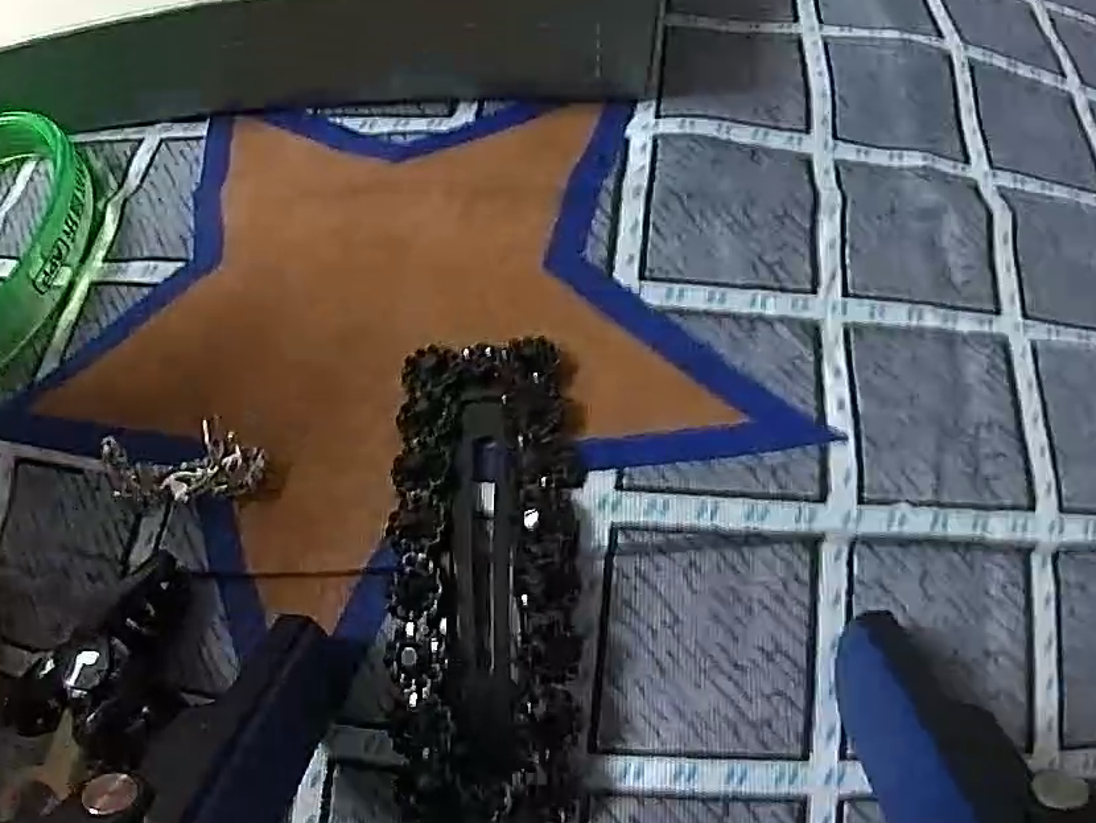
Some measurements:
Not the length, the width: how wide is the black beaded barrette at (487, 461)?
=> 28 mm
